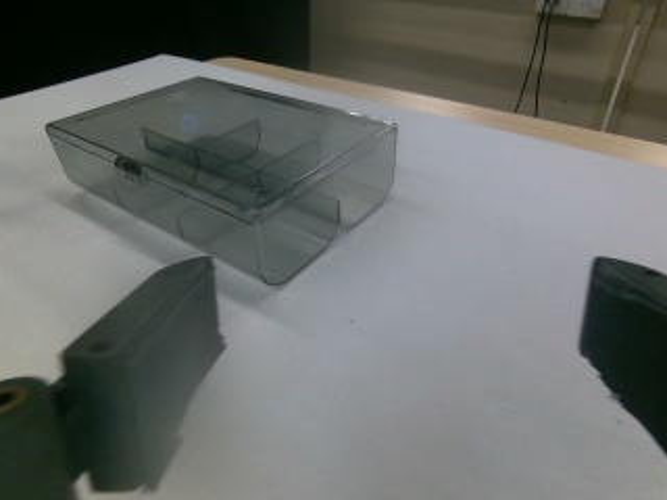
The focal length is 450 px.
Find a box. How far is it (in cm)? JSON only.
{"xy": [215, 167], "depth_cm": 30.8}
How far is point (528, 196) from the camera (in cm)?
29.5
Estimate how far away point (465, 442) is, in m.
0.160
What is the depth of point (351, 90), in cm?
53.5
